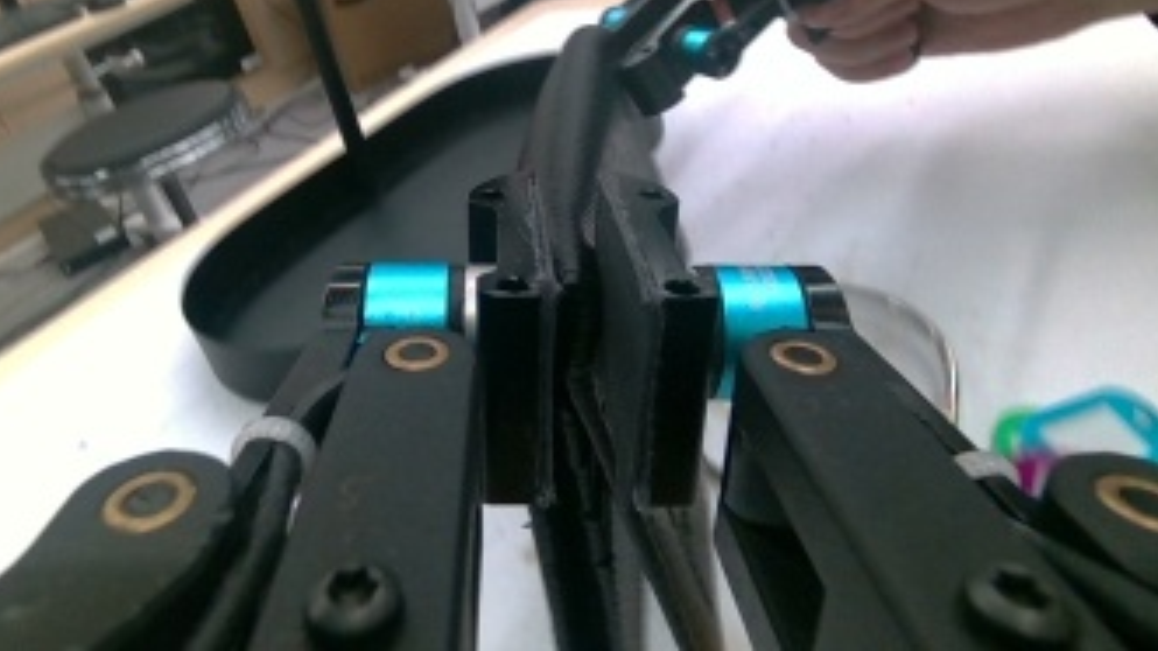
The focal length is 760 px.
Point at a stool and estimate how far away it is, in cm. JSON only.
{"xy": [127, 152], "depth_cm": 106.7}
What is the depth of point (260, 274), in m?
0.391
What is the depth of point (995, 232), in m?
0.286
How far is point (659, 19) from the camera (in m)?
0.259
